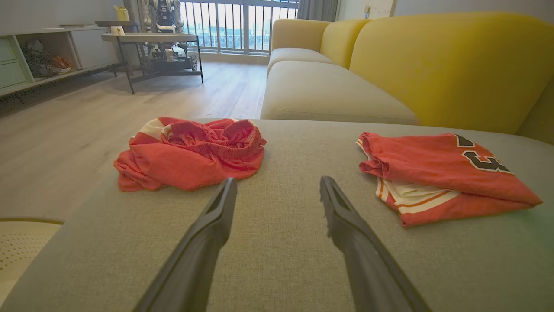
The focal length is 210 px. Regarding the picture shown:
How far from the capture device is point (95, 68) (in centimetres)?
203.8

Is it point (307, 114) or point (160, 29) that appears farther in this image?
point (160, 29)

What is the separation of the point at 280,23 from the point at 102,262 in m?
3.102

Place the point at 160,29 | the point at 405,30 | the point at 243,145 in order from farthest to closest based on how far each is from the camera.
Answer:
1. the point at 160,29
2. the point at 405,30
3. the point at 243,145

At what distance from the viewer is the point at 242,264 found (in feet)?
0.686

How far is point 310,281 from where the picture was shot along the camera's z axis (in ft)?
0.662

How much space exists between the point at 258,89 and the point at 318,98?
1614 mm

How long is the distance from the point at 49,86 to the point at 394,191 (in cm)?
306.3

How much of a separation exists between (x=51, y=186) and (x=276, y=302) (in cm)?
113.7

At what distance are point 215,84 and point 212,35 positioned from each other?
198.3 centimetres

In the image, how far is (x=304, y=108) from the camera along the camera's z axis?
0.715 meters

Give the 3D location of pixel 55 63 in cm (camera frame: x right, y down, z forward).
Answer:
(-195.7, -89.7, 174.5)

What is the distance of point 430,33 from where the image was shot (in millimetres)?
773

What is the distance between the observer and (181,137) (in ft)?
1.092

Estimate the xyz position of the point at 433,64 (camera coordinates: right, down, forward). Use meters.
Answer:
(0.565, -0.363, 0.743)

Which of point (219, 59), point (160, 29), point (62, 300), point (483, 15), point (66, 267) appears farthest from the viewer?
point (219, 59)

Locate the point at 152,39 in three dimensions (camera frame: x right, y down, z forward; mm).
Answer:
(-1055, -1064, 1740)

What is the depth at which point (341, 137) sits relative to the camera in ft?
1.407

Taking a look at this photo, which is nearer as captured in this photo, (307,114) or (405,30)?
(307,114)

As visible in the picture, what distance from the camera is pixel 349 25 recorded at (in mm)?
1669

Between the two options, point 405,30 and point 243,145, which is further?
point 405,30

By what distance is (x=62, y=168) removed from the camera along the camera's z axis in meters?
0.934

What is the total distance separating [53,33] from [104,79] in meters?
0.586
